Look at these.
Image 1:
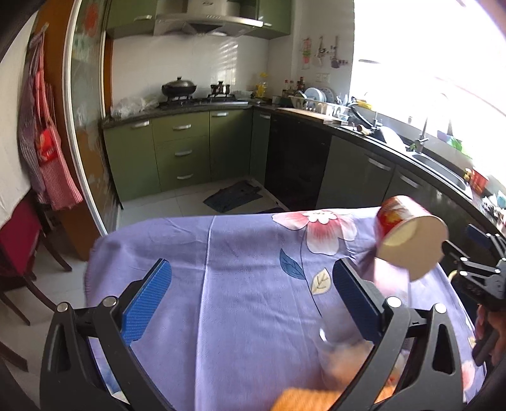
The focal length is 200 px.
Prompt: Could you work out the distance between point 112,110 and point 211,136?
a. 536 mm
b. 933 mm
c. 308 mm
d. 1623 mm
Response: b.

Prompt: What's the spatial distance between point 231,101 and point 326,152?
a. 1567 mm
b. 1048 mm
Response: b.

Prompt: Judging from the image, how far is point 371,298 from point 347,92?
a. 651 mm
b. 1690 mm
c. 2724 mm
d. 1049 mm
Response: b.

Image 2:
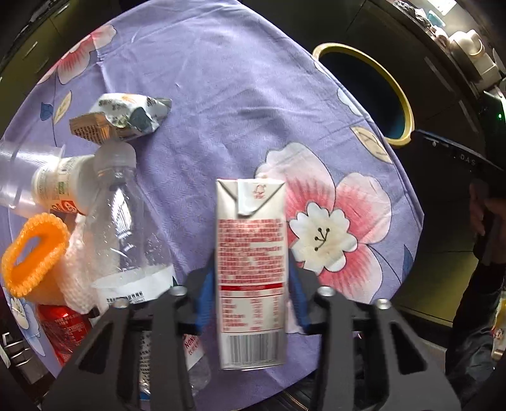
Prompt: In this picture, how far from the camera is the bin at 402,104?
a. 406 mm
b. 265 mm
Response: b.

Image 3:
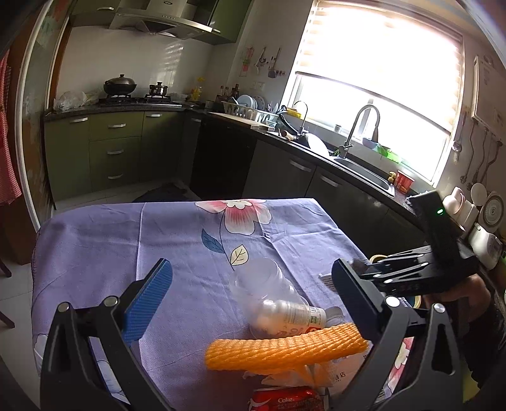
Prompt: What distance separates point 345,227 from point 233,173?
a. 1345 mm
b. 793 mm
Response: b.

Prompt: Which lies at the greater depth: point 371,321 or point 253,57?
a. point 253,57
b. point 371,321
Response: a.

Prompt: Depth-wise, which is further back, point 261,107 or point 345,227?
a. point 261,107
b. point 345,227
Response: a.

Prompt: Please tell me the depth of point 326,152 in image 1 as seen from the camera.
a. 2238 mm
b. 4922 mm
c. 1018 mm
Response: c.

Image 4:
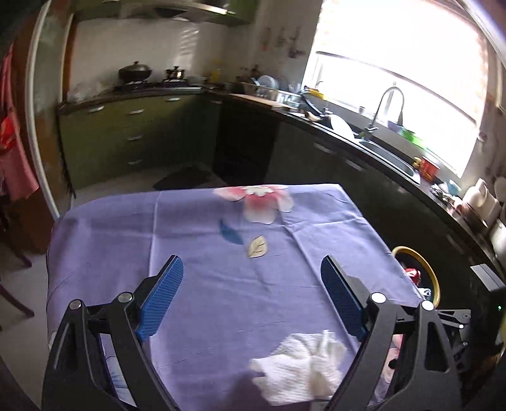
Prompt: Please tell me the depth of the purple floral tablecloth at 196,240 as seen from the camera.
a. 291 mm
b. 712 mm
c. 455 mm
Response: a.

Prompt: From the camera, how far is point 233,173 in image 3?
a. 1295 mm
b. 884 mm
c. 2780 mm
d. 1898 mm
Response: a.

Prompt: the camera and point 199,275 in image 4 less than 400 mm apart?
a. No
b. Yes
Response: b.

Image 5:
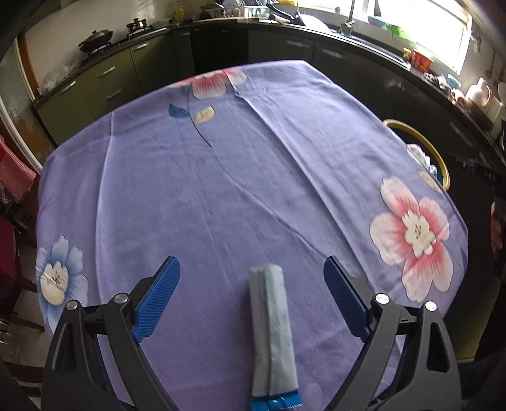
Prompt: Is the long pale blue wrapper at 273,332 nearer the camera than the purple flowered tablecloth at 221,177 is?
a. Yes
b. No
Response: a.

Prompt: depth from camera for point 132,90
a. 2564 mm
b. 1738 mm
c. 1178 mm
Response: c.

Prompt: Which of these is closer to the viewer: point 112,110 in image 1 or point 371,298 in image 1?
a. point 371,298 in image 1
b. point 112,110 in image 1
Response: a.

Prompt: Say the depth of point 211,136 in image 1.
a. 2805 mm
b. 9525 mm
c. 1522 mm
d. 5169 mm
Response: c.

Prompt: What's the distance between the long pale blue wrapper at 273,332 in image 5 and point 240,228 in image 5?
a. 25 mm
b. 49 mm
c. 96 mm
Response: c.

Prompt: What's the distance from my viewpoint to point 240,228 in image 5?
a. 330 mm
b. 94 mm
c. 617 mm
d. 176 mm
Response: d.

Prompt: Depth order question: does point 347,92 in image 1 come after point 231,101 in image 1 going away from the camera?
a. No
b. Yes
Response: a.

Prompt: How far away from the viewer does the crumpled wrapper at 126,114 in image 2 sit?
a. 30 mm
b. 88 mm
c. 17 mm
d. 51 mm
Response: b.

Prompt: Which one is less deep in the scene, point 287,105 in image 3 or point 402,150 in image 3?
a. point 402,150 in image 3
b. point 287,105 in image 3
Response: a.

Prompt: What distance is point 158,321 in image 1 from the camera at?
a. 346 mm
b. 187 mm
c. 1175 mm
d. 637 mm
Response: b.

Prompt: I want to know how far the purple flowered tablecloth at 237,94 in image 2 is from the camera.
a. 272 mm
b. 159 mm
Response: b.

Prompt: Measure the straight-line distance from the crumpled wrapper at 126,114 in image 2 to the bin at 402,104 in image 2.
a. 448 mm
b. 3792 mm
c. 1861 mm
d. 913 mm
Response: a.

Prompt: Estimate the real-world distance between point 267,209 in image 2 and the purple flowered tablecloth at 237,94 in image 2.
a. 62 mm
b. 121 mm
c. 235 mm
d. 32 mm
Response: b.

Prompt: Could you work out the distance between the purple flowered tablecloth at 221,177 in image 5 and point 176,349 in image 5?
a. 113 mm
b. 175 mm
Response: b.

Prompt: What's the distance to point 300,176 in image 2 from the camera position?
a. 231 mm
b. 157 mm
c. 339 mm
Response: b.

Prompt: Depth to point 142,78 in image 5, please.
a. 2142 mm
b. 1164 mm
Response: b.

